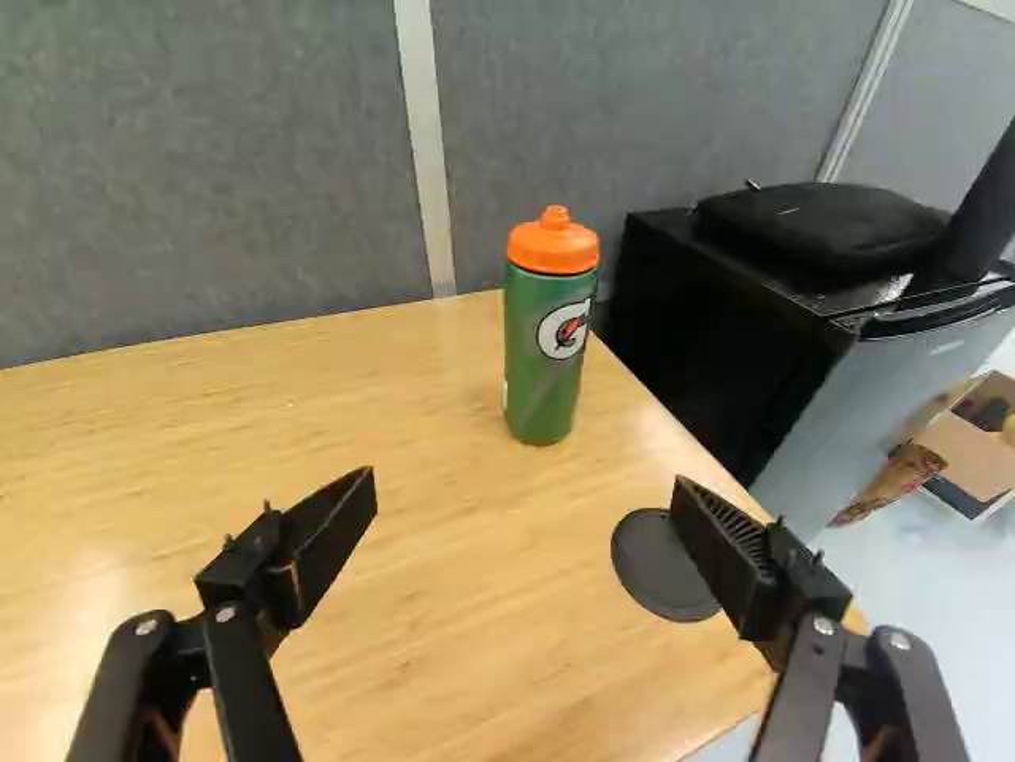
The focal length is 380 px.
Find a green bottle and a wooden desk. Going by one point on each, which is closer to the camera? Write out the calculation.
Green bottle: at (541, 396), depth ≈ 35.5 cm
Wooden desk: at (191, 413), depth ≈ 42.4 cm
Compare the depths: 35.5 < 42.4
Closer: green bottle
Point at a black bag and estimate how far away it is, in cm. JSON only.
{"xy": [841, 227], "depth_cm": 50.4}
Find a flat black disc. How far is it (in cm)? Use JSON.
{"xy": [662, 564], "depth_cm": 31.9}
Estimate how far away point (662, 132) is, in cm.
62.9
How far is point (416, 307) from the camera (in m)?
0.627
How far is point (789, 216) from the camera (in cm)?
53.6
